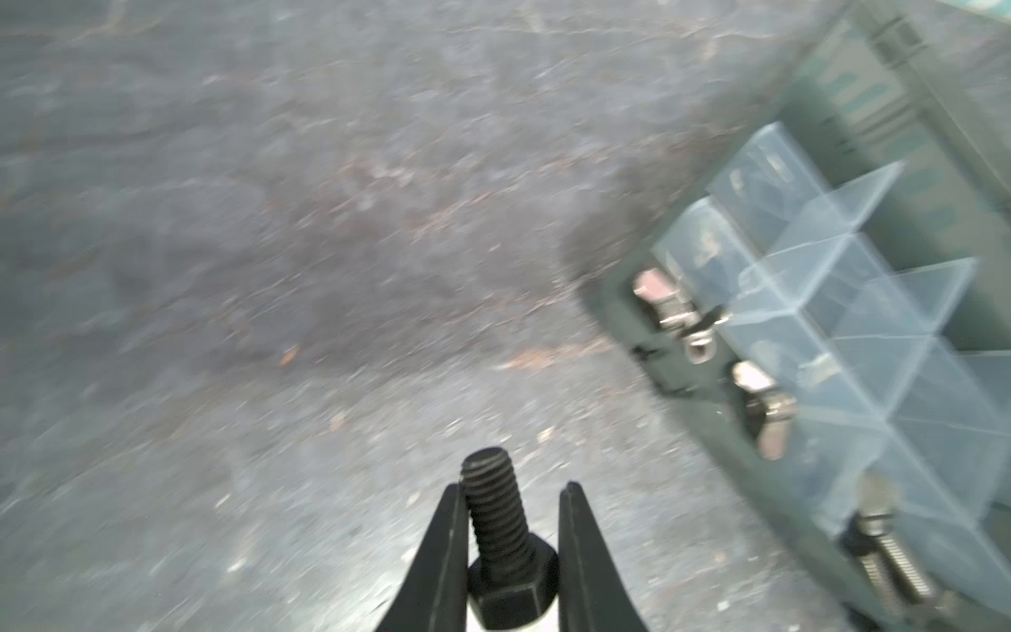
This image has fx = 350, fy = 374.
**How wide does the short black screw measure? Round it.**
1 centimeter

**How far away does the short black screw sit from the point where this was shot?
A. 2 centimeters
B. 8 centimeters
C. 1 centimeter
D. 4 centimeters**
B

